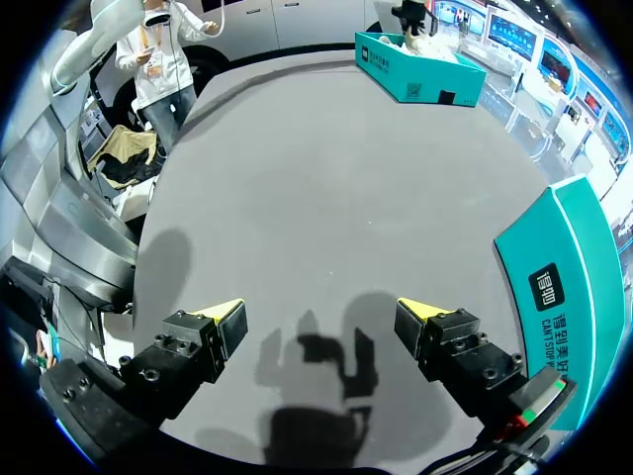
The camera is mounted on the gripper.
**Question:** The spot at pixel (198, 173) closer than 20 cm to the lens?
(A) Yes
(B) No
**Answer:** B

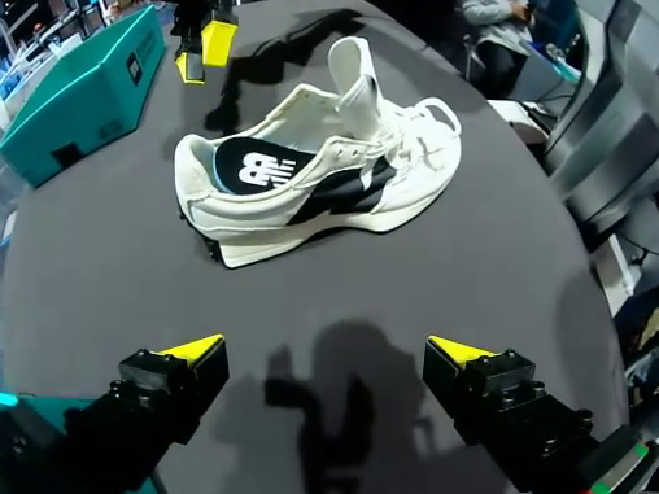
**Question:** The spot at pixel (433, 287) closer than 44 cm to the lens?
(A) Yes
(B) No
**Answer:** A

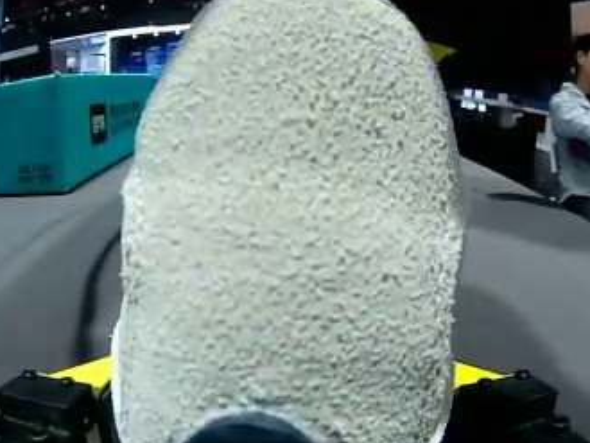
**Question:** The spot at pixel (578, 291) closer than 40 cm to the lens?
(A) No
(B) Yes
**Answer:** B

